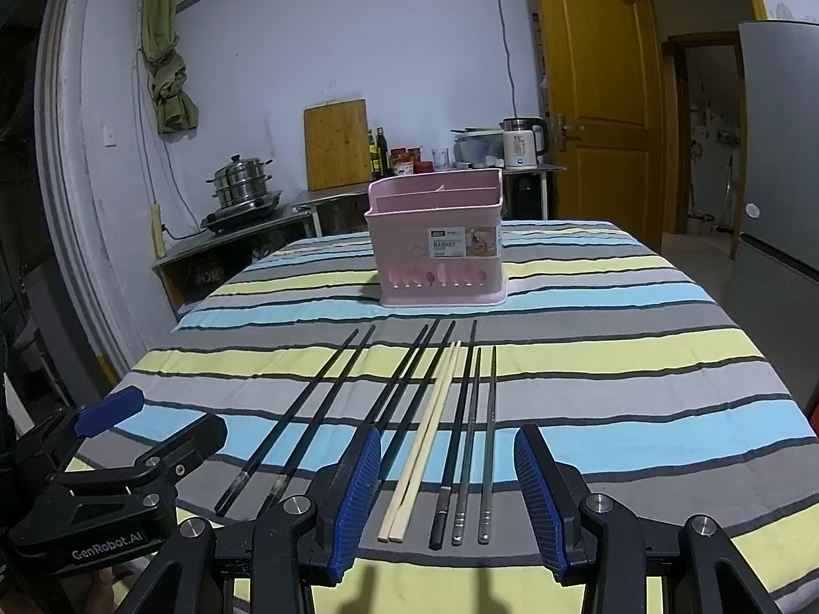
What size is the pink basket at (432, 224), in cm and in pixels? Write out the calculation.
Actual size ≈ 13.8 cm
Edge pixels: (371, 242), (500, 236)
Apparent size = sqrt((500 - 371)^2 + (242 - 236)^2) = 129 px
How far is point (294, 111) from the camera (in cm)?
142.4
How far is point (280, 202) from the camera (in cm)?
154.4
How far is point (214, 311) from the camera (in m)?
0.470
